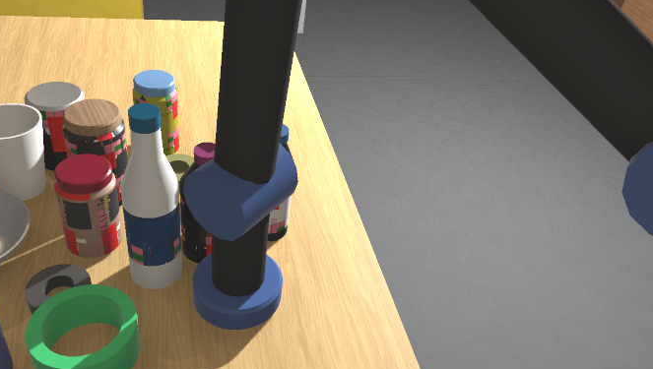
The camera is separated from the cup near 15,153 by 73 centimetres.
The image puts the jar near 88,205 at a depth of 67 centimetres.
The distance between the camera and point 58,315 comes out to 62 centimetres.
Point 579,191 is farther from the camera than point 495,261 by 36 centimetres.
